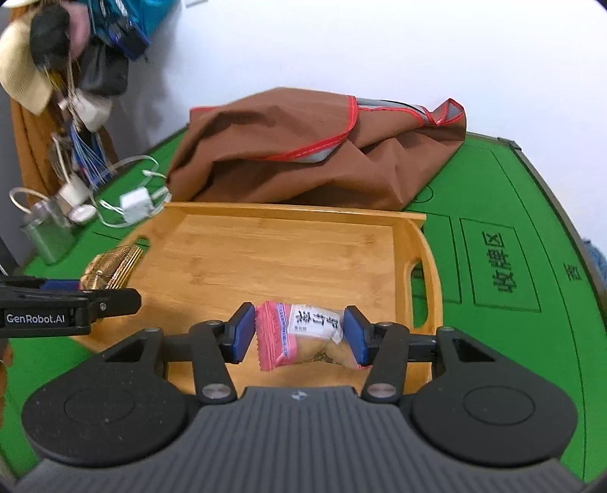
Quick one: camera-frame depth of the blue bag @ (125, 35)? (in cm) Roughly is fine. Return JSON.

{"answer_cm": 47}

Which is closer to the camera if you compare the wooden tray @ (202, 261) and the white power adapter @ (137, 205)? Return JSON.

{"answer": "wooden tray"}

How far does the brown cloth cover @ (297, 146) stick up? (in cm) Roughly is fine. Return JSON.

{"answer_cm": 14}

